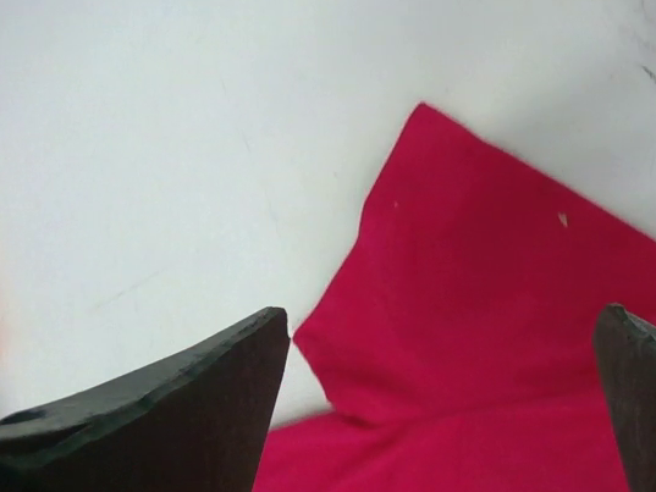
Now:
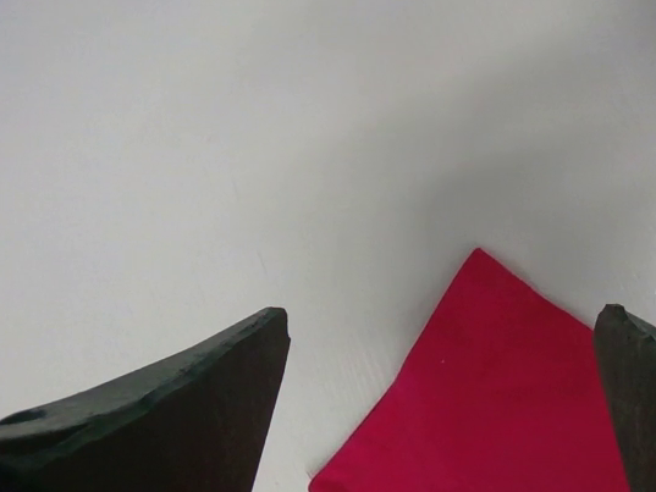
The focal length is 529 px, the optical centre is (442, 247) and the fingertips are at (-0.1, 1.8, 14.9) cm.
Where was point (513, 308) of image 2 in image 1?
[457, 152]
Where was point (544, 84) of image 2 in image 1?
out of view
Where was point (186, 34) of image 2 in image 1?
out of view
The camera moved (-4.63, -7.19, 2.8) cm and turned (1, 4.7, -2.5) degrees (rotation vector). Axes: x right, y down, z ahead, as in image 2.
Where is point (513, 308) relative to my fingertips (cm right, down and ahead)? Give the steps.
In image 1: (457, 152)
Lens distortion: small
With the camera's turn undone = (457, 152) rotated by (-1, -4.7, 2.5) degrees = (418, 161)
Parallax in y = 161 - 308 = -147 px
Pixels from centre = 161 - 247 = -86 px
Depth = (focal length × move down - pixels from centre × move ahead) / parallax = (529 × (-7.19) - (-86) × 2.8) / (-147) = (-3803.51 - (-240.8)) / (-147) = -3562.71 / (-147) = 24.2 cm
Right of the camera = (x - centre x) × depth / focal length = (513 - 442) × 24.2 / 529 = 3.2 cm
Down from the camera = (y - centre y) × depth / focal length = (308 - 247) × 24.2 / 529 = 2.8 cm
Offset = (right, down, depth) - fingertips = (3.2, 2.8, 24.2) - (-0.1, 1.8, 14.9) = (3.3, 1.0, 9.3) cm
Between the fingers? no
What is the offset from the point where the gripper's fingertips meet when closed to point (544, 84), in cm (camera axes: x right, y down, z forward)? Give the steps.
In image 1: out of view, so can't triangulate
Estimated depth ≈ 23.5 cm
Right of the camera = (x - centre x) × depth / focal length = (544 - 442) × 23.5 / 529 = 4.5 cm
Down from the camera = (y - centre y) × depth / focal length = (84 - 247) × 23.5 / 529 = -7.2 cm
Offset = (right, down, depth) - fingertips = (4.5, -7.2, 23.5) - (-0.1, 1.8, 14.9) = (4.6, -9.0, 8.6) cm
Between the fingers? no
